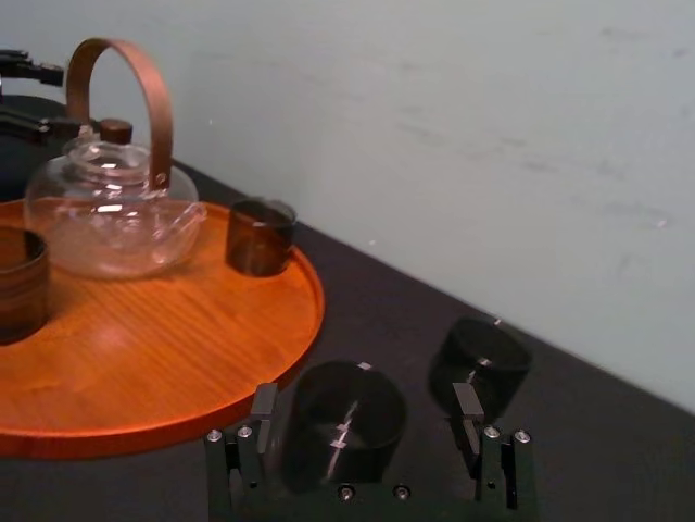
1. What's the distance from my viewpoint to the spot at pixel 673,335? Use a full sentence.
Along the camera's viewing axis, the spot at pixel 673,335 is 16.5 in out.
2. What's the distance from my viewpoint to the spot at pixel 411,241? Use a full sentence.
Along the camera's viewing axis, the spot at pixel 411,241 is 20.7 in out.
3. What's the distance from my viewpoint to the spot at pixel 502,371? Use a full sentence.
Along the camera's viewing axis, the spot at pixel 502,371 is 12.1 in out.
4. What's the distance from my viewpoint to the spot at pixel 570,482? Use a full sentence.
Along the camera's viewing axis, the spot at pixel 570,482 is 11.9 in out.
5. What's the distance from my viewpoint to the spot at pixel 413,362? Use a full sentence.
Along the camera's viewing axis, the spot at pixel 413,362 is 14.8 in out.
